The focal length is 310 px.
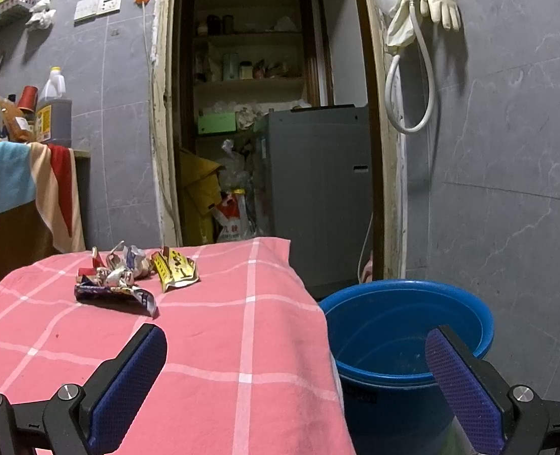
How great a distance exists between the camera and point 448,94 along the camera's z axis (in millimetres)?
763

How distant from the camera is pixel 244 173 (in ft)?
6.058

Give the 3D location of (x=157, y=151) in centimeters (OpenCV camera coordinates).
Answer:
(-35.4, -22.1, 82.9)

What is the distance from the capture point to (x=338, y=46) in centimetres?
166.2

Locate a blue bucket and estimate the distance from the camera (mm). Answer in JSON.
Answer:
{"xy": [406, 348], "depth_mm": 513}

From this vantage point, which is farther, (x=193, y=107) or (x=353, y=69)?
(x=193, y=107)

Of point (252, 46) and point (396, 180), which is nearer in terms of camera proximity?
point (396, 180)

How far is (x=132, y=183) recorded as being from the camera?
0.825 meters

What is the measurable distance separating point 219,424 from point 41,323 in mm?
238

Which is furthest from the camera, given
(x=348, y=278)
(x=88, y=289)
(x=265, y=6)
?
(x=265, y=6)

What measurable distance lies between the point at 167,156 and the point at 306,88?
1.512 meters

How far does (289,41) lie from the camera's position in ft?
6.550

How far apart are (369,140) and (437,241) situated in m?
0.587

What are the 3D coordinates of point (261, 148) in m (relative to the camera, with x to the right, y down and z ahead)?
(-0.088, -0.361, 1.388)

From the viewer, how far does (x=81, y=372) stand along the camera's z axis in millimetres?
193

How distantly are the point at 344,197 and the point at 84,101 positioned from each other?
1.071 metres

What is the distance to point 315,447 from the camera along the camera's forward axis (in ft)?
0.539

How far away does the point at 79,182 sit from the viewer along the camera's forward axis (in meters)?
0.790

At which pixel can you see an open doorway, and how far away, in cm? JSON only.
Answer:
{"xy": [265, 101], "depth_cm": 207.3}
